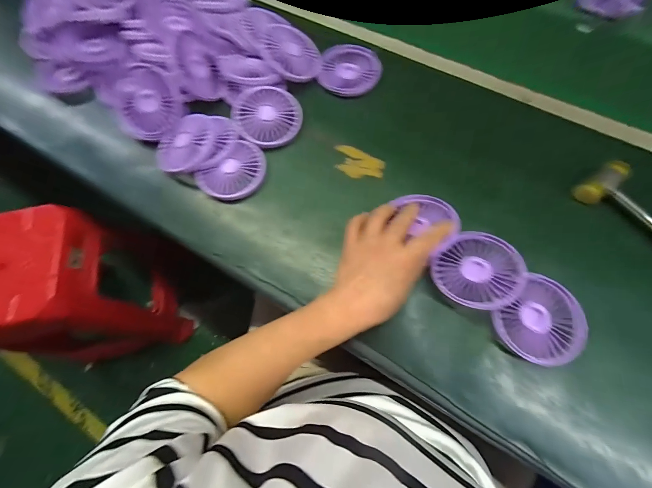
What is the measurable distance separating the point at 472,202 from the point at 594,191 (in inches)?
9.83

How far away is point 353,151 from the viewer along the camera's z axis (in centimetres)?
39.1

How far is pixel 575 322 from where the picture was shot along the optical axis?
0.301 meters

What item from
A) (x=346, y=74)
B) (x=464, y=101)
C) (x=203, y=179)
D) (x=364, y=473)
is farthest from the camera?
(x=464, y=101)

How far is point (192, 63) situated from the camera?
1.317 ft

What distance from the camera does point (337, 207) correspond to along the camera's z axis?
0.412 metres

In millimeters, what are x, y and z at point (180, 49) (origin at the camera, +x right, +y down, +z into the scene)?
(-190, -254, 385)

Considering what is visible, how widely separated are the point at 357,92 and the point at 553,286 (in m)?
0.347

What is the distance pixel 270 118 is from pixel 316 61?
0.117 m

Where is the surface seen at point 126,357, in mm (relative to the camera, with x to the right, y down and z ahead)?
(-697, 397, 1032)

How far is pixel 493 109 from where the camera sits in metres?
0.535

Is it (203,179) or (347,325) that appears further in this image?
(203,179)

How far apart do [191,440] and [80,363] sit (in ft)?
3.734

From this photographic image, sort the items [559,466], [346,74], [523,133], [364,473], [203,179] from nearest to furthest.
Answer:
[364,473], [559,466], [203,179], [346,74], [523,133]

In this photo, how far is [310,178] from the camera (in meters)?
0.411

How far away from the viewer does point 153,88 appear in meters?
0.408

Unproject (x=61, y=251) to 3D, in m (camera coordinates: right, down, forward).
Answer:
(-0.579, 0.016, 0.648)

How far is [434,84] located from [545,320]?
0.490 metres

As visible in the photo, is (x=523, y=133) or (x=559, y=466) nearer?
(x=559, y=466)

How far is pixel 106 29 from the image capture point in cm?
45.6

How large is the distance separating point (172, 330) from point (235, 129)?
87.6cm

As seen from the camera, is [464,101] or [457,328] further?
[464,101]

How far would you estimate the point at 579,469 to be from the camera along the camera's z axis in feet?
0.897
